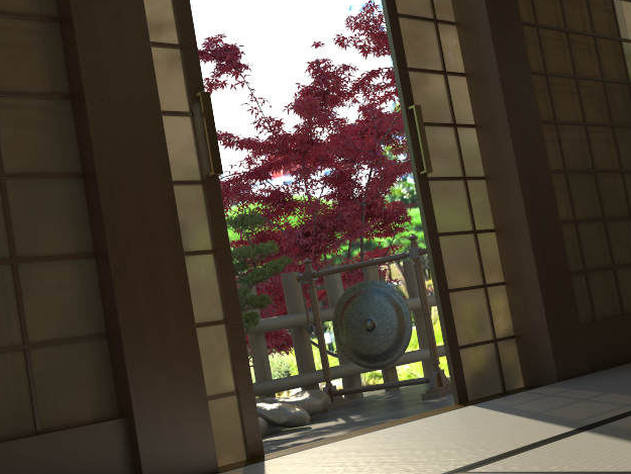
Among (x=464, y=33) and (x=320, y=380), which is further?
(x=320, y=380)

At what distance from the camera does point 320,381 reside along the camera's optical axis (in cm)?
650

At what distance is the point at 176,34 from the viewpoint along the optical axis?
325 cm

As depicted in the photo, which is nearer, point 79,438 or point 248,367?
point 79,438

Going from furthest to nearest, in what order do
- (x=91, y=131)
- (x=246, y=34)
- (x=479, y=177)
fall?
(x=246, y=34)
(x=479, y=177)
(x=91, y=131)

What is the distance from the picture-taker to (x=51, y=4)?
2843mm

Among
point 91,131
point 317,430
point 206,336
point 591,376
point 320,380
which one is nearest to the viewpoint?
point 91,131

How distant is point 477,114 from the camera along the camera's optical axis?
4.19 metres

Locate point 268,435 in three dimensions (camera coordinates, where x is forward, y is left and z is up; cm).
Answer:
(498, 27, -111)

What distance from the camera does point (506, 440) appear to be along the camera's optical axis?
92.7 inches

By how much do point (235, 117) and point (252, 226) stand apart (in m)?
5.41

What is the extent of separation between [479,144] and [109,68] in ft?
6.44

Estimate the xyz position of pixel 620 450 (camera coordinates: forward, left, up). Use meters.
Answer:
(1.90, -0.66, -0.46)

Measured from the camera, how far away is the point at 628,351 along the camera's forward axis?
14.4 ft

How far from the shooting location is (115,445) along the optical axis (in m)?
2.62

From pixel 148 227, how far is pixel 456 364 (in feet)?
5.32

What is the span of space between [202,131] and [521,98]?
1.67 metres

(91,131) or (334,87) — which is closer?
(91,131)

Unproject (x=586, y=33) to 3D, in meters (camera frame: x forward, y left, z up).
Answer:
(4.78, -1.44, 1.08)

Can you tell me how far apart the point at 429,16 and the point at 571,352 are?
167 centimetres

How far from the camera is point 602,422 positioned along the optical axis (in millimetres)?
2369

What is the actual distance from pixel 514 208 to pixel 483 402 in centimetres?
98

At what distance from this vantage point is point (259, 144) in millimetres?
7896
